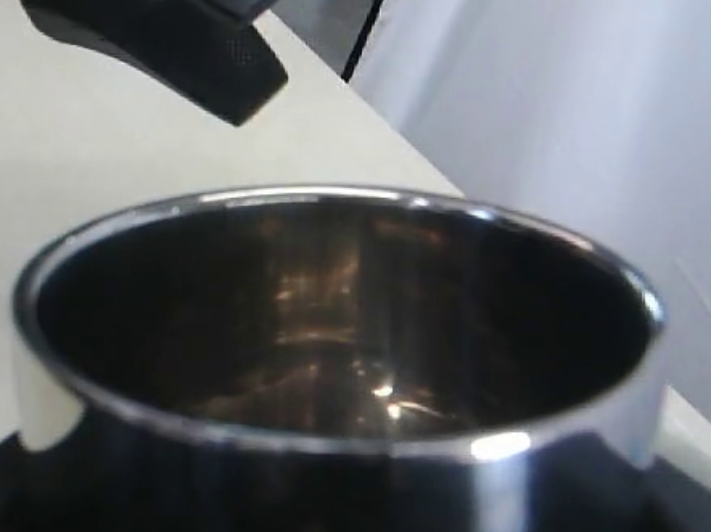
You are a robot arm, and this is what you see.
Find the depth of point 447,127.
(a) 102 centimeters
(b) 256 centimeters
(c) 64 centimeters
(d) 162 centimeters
a
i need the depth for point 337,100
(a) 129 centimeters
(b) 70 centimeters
b
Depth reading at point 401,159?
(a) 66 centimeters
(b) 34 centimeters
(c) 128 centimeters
a
